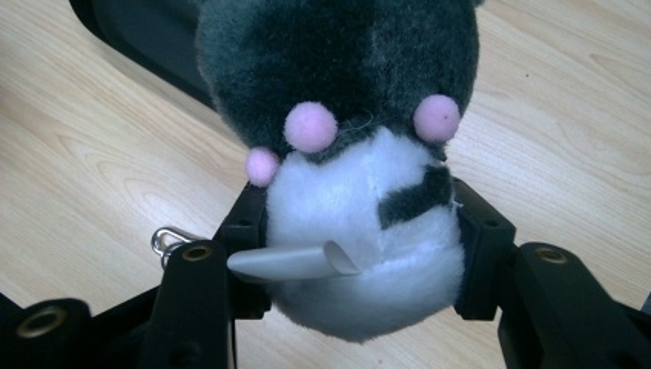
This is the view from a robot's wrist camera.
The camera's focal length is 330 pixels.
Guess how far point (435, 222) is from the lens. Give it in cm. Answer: Roughly 7.7 centimeters
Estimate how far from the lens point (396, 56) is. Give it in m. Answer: Roughly 0.072 meters
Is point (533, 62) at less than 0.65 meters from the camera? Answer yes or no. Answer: Yes
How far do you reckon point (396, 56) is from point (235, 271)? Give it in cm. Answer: Roughly 5.8 centimeters
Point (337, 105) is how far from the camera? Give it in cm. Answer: Roughly 7.5 centimeters
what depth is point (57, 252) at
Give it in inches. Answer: Roughly 11.2 inches
